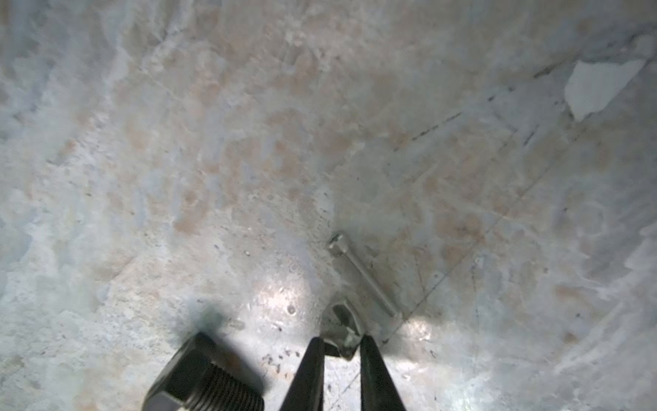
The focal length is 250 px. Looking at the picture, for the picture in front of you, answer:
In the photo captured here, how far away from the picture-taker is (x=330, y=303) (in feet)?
0.315

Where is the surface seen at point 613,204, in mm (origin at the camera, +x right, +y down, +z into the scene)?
(92, 0, 78)

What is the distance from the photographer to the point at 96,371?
0.377 feet

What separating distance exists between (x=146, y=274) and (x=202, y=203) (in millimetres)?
38

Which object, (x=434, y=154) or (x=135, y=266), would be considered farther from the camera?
(x=135, y=266)

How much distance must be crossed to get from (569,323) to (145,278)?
6.35 inches

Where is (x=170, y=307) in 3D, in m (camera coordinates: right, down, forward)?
(-0.064, 0.039, 0.103)

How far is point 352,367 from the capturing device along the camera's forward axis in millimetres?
101

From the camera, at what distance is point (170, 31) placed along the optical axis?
8.1cm

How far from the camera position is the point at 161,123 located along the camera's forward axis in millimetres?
88

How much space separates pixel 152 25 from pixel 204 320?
0.100m

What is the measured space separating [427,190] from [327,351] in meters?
0.068

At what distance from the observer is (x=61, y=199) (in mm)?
98

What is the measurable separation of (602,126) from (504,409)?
0.102 m

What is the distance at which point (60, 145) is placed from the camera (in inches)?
3.69

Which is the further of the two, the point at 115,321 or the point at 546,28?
the point at 115,321

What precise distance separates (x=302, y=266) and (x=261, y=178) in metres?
0.034

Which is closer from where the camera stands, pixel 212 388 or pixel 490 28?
pixel 490 28

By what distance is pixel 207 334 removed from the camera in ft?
0.338

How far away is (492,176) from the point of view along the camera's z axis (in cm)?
8.0

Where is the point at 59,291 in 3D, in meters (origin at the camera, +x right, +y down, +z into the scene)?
(-0.113, 0.034, 0.107)
